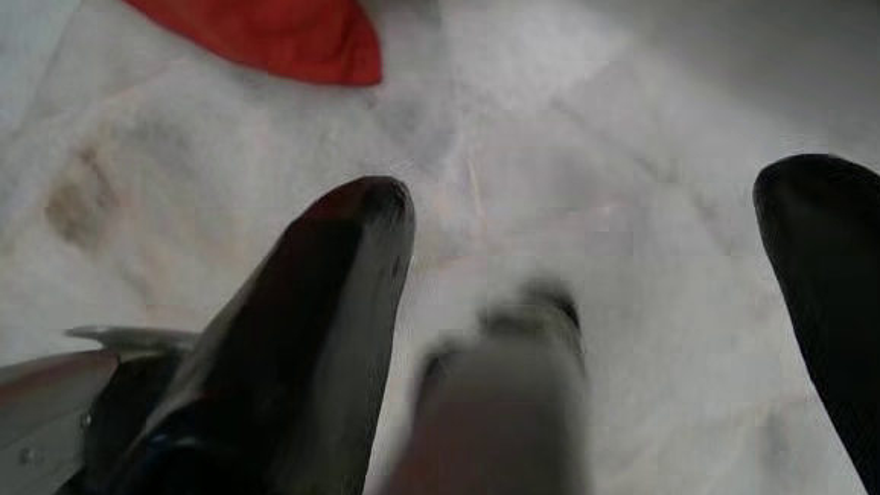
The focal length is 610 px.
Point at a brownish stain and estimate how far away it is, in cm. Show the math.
Pixel: (82, 201)
Opposite edges: (64, 239), (101, 164)
Apparent span = √((101 − 64)² + (239 − 164)²) = 84 px
Real span ≈ 10.4 cm
Depth = focal length × real span / apparent span = 610 × 10.4 / 84 = 75.5 cm
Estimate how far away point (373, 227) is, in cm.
7.9
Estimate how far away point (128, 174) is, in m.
0.719
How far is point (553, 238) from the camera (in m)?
0.643
